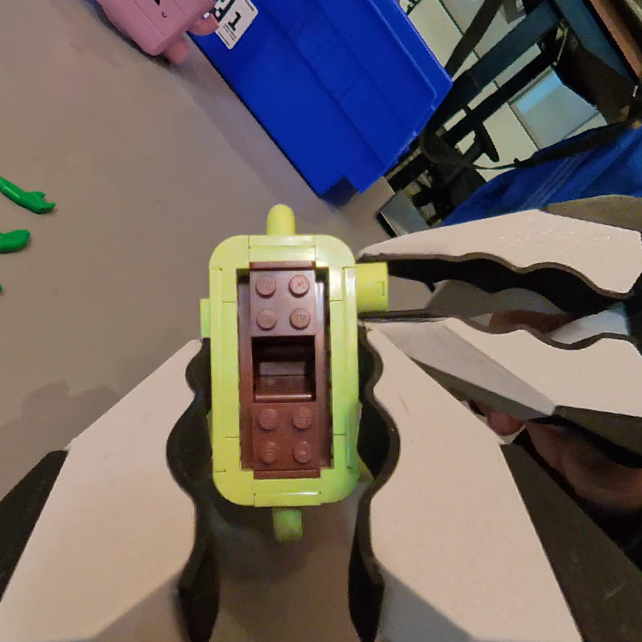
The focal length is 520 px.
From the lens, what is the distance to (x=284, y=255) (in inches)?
5.03

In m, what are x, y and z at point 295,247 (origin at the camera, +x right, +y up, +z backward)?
(-0.007, 0.016, -0.128)

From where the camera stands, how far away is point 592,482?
0.735 feet

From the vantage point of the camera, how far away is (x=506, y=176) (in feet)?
6.172

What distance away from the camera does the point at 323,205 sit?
404mm

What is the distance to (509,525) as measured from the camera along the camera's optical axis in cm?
7.7

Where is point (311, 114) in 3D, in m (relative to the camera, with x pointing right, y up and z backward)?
(-0.008, 0.135, -0.380)

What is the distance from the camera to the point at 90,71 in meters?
0.264

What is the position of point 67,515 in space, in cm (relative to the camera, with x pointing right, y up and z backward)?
(-3.9, -3.0, -7.4)

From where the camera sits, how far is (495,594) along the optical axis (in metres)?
0.066

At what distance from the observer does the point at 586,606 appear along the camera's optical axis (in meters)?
0.065

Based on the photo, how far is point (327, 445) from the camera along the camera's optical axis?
123 millimetres
